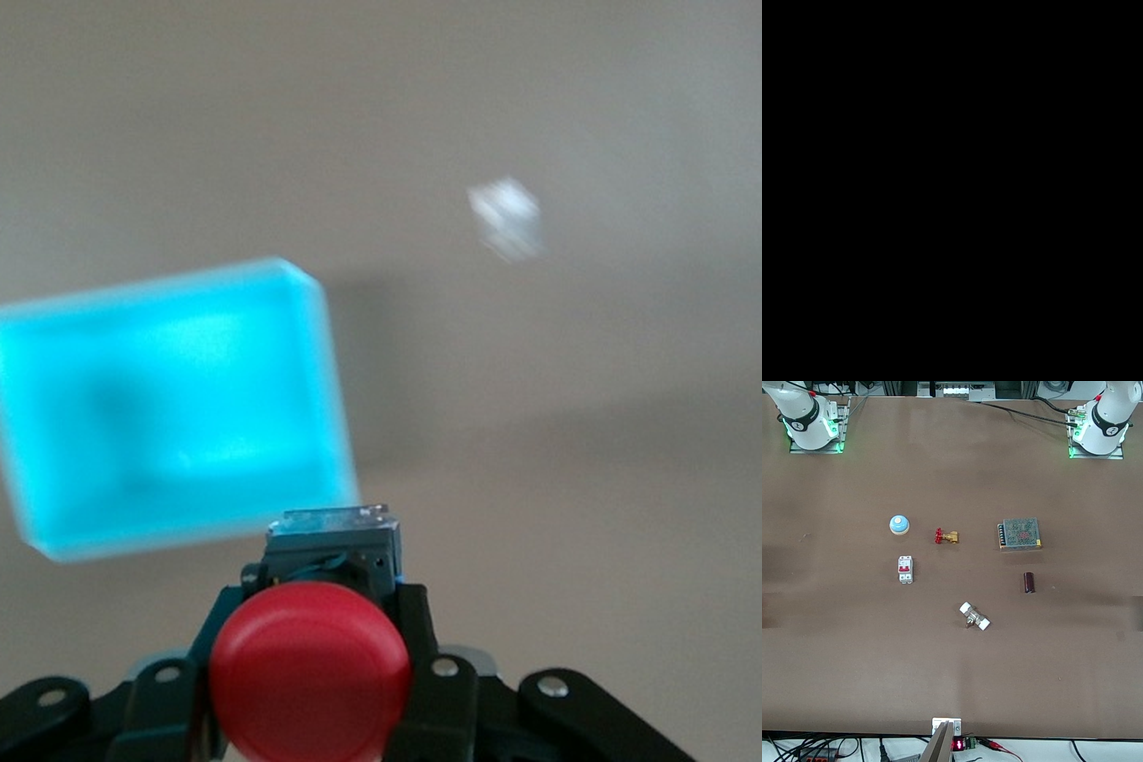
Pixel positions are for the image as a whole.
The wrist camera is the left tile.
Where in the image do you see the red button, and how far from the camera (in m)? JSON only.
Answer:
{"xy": [310, 670], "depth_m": 0.111}

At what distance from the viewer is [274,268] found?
1.041 feet

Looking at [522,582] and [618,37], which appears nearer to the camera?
[618,37]

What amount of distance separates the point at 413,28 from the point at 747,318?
22.7 cm

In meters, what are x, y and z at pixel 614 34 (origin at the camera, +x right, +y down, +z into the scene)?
(0.114, -0.170, 0.304)

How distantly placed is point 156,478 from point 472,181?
22.9 cm

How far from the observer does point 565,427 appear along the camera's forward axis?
1.103ft

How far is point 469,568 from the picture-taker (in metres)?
0.348

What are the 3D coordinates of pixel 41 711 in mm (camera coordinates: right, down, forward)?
(-57, 56, 100)

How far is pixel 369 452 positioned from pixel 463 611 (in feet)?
0.357

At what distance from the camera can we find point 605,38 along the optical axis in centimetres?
30.4

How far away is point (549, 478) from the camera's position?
34.1cm

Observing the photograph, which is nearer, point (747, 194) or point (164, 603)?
point (747, 194)

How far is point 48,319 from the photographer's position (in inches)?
11.38

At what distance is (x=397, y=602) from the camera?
147 millimetres

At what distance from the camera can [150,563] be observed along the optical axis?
342mm

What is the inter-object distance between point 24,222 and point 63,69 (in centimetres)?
7.7
